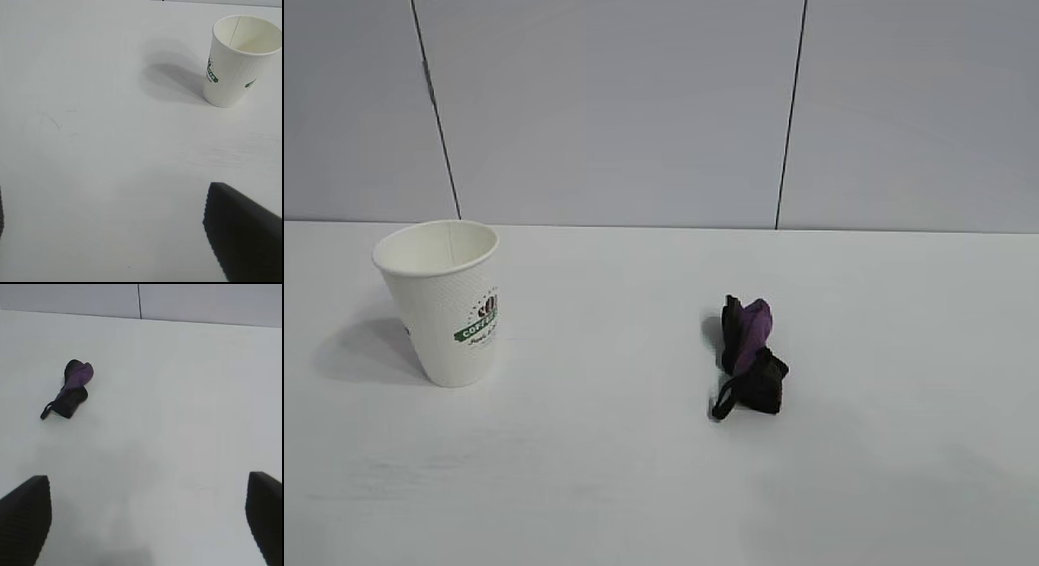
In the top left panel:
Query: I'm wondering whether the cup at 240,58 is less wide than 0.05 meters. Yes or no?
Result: No.
